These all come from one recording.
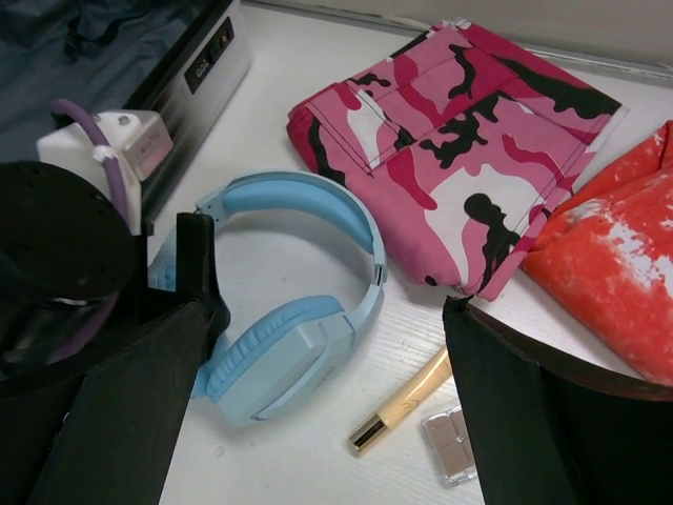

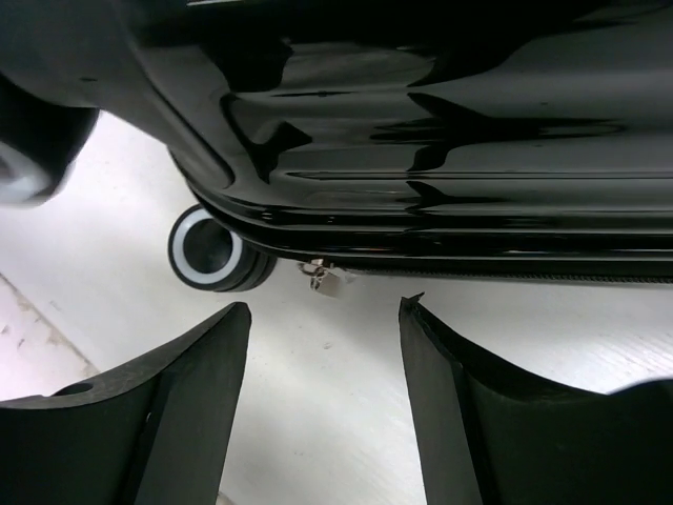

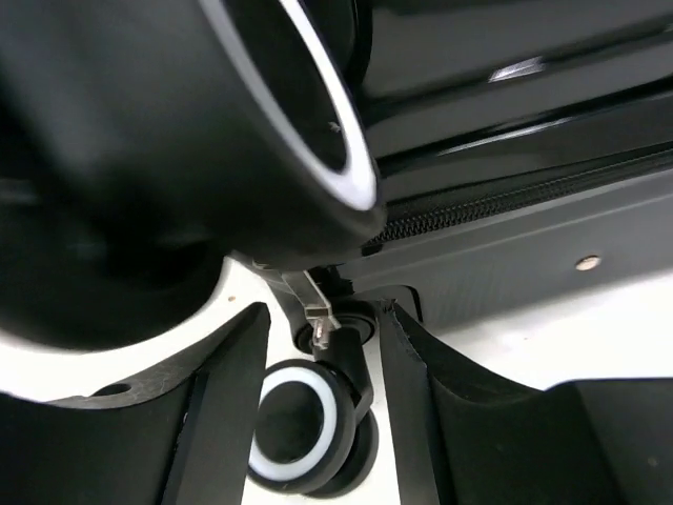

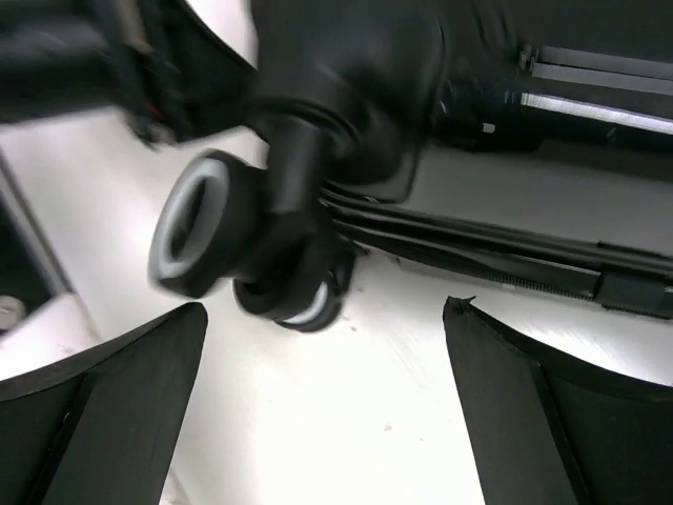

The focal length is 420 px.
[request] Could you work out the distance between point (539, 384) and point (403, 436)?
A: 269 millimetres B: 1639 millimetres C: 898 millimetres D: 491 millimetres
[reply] A
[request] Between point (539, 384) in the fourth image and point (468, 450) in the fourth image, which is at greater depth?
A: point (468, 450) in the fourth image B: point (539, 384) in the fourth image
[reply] A
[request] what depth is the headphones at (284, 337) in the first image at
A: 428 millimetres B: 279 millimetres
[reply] B
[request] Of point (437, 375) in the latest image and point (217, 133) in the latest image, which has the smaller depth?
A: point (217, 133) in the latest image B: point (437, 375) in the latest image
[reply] A
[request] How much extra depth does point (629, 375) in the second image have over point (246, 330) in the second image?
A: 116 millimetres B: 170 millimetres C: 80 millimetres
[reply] C
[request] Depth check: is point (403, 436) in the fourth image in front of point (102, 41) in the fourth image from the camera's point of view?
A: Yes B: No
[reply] B
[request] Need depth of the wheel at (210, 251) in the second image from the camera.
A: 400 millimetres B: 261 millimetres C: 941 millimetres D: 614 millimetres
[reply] B
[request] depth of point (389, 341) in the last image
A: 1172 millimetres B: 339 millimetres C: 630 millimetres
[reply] B
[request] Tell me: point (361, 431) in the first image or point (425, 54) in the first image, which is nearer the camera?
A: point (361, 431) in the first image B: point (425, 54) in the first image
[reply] A
